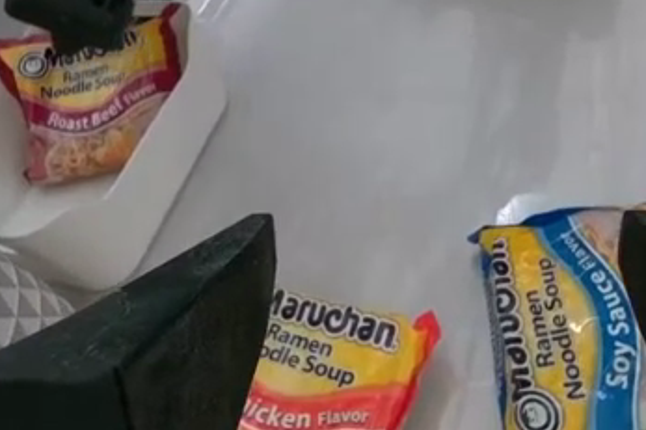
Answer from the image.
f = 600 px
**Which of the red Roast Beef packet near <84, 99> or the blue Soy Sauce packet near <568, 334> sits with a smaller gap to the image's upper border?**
The red Roast Beef packet.

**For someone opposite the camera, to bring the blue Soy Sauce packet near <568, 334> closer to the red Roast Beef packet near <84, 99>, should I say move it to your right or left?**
Right.

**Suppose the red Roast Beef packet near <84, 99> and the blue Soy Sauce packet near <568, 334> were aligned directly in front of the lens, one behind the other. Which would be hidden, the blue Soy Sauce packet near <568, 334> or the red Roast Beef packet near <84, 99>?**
The red Roast Beef packet.

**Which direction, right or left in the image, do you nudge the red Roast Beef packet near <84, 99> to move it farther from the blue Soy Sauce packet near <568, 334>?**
Left.

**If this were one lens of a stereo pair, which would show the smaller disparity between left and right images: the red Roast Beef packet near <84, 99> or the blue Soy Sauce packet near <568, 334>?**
The red Roast Beef packet.

